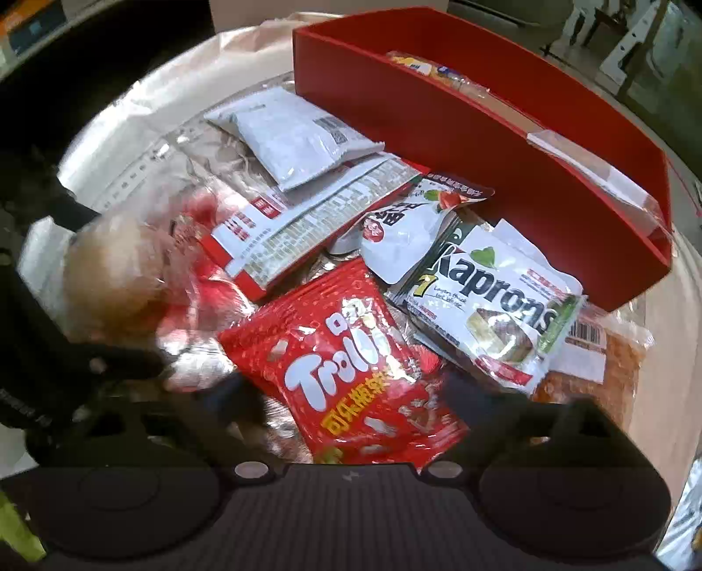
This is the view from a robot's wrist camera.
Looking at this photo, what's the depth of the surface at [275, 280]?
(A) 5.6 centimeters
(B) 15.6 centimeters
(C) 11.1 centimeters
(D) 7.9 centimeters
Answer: B
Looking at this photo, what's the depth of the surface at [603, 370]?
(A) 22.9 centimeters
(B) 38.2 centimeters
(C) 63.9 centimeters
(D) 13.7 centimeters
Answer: D
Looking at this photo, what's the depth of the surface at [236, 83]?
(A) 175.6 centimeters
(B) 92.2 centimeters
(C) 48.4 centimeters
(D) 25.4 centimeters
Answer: D
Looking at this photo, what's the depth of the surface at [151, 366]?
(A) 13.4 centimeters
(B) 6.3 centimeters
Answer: A
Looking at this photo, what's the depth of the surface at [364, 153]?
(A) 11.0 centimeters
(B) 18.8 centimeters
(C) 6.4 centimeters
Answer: B
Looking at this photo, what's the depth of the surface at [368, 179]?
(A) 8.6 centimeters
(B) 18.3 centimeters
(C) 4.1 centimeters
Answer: B
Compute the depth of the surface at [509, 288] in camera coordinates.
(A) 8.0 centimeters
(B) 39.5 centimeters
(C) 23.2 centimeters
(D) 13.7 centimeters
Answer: D
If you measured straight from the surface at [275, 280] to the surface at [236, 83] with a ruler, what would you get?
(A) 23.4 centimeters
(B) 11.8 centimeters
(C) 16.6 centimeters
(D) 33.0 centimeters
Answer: A
